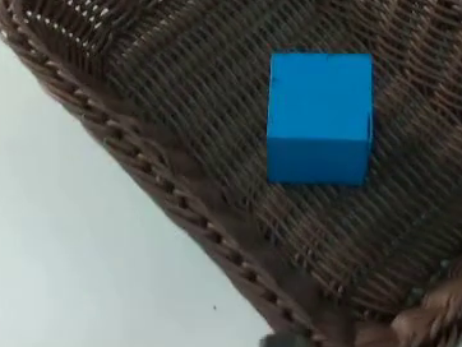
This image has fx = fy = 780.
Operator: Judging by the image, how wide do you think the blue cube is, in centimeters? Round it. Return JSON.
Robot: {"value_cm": 5}
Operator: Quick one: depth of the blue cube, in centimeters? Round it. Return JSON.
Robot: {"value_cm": 37}
